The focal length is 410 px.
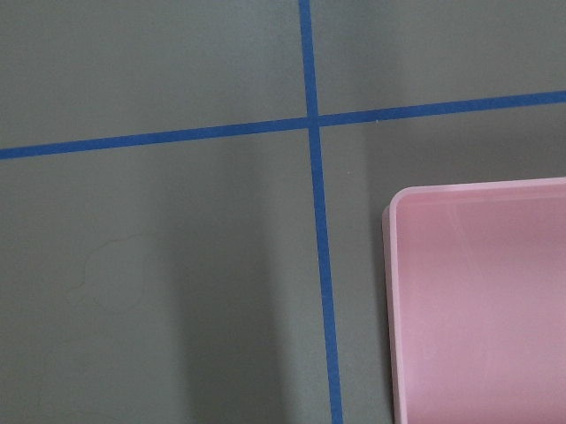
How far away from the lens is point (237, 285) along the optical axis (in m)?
0.377

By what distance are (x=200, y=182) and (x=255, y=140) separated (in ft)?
0.211

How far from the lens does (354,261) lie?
0.367 meters

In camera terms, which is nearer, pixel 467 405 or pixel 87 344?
pixel 467 405

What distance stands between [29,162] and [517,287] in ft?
1.520

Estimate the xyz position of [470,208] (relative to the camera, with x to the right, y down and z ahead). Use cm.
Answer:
(16.1, -0.2, 35.5)

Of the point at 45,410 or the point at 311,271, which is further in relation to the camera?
the point at 45,410

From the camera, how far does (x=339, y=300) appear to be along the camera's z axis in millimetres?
368

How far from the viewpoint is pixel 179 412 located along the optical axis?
38.2 centimetres

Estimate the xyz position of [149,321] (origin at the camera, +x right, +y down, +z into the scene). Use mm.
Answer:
(-126, 105, 384)

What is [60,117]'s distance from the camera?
0.393 metres

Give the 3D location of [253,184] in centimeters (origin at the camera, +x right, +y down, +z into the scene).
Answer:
(-2.8, -2.4, 37.6)

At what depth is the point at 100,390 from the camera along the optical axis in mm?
389

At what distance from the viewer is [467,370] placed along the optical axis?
0.354 m

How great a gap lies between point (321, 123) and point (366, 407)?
259 mm

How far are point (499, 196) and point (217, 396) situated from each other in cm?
30.9

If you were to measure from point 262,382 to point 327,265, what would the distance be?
124 millimetres

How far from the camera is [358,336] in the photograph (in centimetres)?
36.6

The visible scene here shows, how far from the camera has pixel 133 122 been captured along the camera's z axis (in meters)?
0.386

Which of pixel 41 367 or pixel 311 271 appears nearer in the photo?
pixel 311 271

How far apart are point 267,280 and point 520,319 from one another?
221mm
